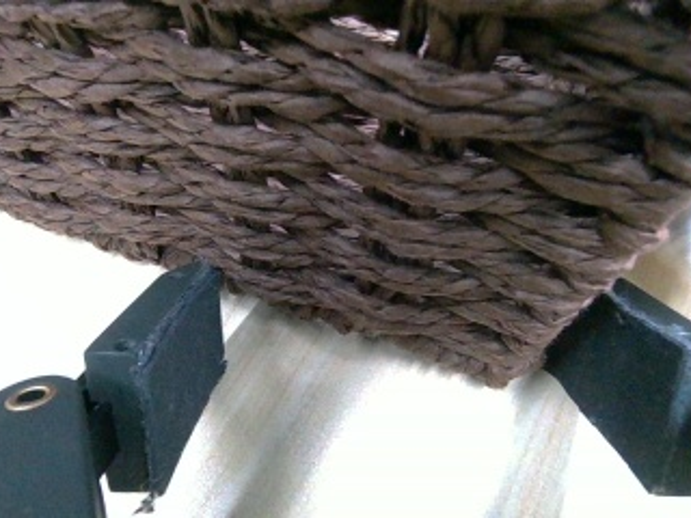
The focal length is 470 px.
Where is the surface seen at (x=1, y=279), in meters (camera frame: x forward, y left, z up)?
(0.105, 0.078, -0.005)

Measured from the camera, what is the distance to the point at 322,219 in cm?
7.1

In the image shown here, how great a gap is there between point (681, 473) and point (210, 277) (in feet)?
0.247

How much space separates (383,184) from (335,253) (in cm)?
1.9

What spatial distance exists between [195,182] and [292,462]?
59 mm

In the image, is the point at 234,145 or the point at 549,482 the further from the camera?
the point at 549,482

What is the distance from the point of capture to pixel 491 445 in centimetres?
9.6

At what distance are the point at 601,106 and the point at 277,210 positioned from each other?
1.77 inches

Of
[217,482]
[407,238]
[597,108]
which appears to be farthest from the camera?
[217,482]

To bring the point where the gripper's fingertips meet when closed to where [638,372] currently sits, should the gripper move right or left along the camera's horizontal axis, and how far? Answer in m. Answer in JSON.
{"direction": "right", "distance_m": 0.032}

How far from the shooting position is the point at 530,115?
4.7 cm

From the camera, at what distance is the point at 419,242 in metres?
0.065

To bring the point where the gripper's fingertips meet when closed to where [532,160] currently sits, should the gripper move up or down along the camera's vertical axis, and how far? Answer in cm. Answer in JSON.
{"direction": "up", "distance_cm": 1.8}

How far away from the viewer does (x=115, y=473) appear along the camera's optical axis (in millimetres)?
62

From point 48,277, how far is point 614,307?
113mm

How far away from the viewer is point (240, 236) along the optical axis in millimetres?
80

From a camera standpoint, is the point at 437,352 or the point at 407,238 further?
the point at 437,352

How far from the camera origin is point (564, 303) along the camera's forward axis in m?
0.063

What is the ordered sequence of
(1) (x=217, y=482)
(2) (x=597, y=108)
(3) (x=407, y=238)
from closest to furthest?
(2) (x=597, y=108) → (3) (x=407, y=238) → (1) (x=217, y=482)

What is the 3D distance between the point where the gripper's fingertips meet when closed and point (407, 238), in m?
0.050

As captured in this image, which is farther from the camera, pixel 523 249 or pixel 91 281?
pixel 91 281

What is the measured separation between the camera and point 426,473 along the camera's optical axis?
3.69 inches

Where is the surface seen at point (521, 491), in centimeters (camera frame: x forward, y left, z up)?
(9.2, -3.5, -4.6)

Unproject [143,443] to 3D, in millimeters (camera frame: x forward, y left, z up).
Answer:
(60, 26, -24)

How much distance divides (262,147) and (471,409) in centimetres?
6.6

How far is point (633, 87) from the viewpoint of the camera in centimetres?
4.0

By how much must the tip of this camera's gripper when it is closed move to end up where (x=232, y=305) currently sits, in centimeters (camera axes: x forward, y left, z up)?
(-1.3, 3.3, -0.2)
